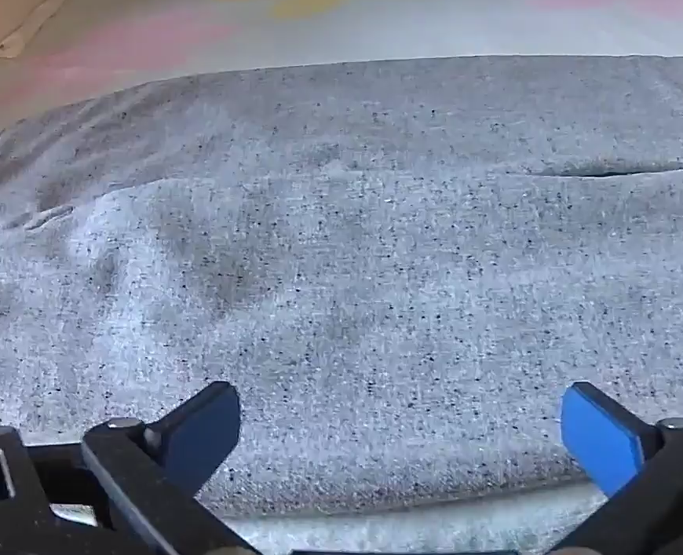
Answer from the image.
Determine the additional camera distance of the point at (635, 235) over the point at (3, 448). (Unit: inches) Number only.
6.3
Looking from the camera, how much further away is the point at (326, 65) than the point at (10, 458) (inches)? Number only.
13.6
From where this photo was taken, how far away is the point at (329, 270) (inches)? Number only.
9.9
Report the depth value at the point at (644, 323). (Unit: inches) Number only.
8.3
